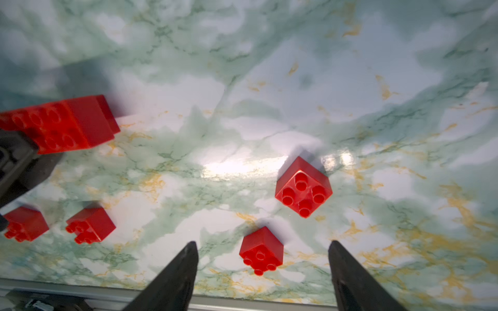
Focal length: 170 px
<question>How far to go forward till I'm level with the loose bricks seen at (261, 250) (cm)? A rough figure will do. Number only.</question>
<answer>4</answer>
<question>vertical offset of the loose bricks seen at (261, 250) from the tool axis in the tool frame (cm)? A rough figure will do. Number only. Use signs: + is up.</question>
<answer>-6</answer>
